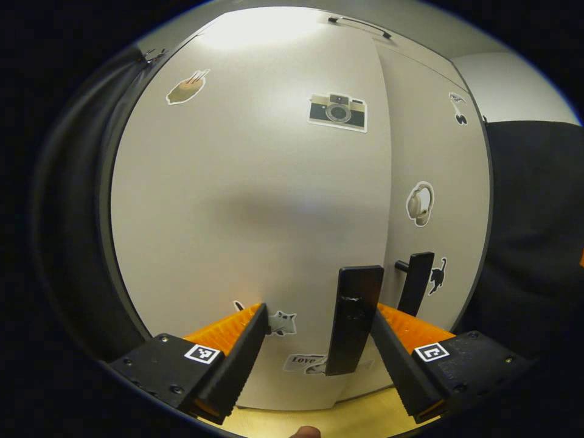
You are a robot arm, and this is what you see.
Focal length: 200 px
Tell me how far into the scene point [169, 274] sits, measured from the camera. 141 mm
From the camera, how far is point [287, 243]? 143 mm
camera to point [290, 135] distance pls 135 mm
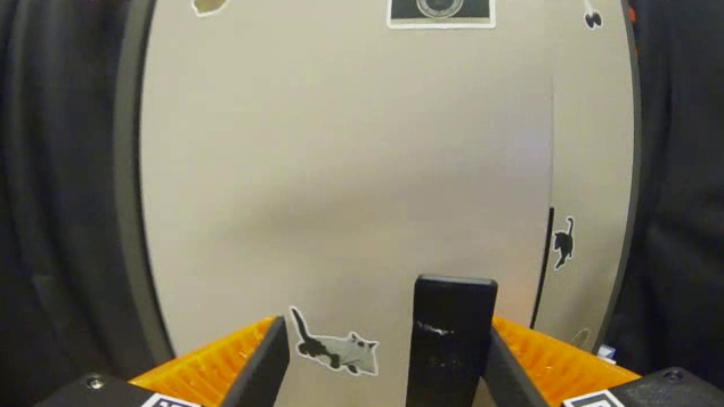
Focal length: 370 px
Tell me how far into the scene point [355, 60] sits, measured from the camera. 144 mm
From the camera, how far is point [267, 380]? 116 mm
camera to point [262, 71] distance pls 160 mm
